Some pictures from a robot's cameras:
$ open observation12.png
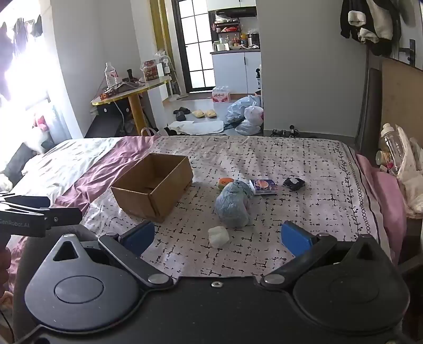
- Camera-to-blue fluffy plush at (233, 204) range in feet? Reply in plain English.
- Judging by eye, the blue fluffy plush at (233, 204) is 1.4 feet from the camera.
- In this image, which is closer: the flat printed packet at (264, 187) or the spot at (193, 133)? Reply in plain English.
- When the flat printed packet at (264, 187) and the spot at (193, 133) are compared by distance to the camera, the closer is the flat printed packet at (264, 187).
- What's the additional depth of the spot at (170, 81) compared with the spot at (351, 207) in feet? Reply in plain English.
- From the camera, the spot at (170, 81) is more distant than the spot at (351, 207) by 8.6 feet.
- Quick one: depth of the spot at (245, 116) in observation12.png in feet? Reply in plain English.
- Relative to the camera, the spot at (245, 116) in observation12.png sits at a depth of 5.7 feet.
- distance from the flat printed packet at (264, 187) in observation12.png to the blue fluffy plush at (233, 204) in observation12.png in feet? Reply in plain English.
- The actual distance between the flat printed packet at (264, 187) in observation12.png and the blue fluffy plush at (233, 204) in observation12.png is close to 0.5 feet.
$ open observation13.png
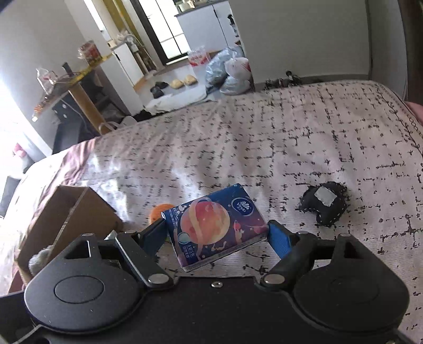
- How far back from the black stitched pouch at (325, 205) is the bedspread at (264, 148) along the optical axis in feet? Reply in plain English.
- The front-to-back separation from the black stitched pouch at (325, 205) back to the bedspread at (264, 148) is 0.4 feet.
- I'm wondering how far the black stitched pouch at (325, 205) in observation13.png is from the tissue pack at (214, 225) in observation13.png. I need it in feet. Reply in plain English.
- The distance from the tissue pack at (214, 225) in observation13.png to the black stitched pouch at (325, 205) in observation13.png is 0.5 feet.
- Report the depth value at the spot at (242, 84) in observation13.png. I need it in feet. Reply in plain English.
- The range from the camera to the spot at (242, 84) in observation13.png is 4.2 feet.
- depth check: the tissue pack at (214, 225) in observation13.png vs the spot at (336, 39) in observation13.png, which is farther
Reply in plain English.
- Ranking the tissue pack at (214, 225) in observation13.png and the spot at (336, 39) in observation13.png by depth, the farther comes out as the spot at (336, 39) in observation13.png.
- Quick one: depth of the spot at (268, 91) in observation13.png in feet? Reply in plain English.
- The camera sees the spot at (268, 91) in observation13.png at a depth of 1.4 feet.
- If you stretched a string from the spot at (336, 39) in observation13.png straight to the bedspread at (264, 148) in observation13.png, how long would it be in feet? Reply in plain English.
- A straight line from the spot at (336, 39) in observation13.png to the bedspread at (264, 148) in observation13.png would be 4.0 feet long.
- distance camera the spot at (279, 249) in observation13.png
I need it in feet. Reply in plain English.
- The range from the camera to the spot at (279, 249) in observation13.png is 0.3 feet.
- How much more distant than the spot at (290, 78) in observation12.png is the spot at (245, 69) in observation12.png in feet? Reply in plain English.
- Depth-wise, the spot at (245, 69) in observation12.png exceeds the spot at (290, 78) in observation12.png by 3.5 feet.
